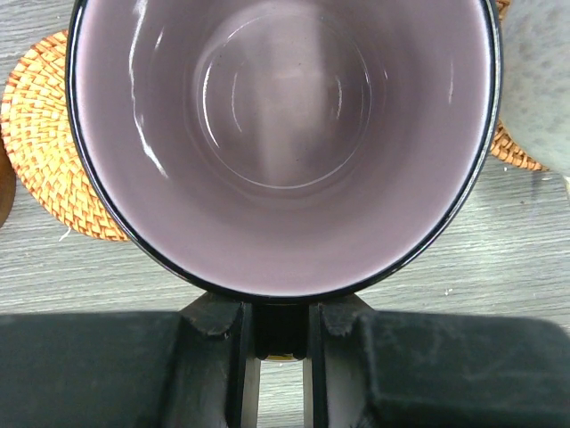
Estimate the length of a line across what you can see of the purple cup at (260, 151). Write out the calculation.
True span ~ 8.9 cm
Edges: (79, 151), (486, 151)
Span in pixels = 486 - 79 = 407 px
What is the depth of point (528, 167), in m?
0.17
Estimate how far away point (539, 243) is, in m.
0.18
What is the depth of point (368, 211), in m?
0.10
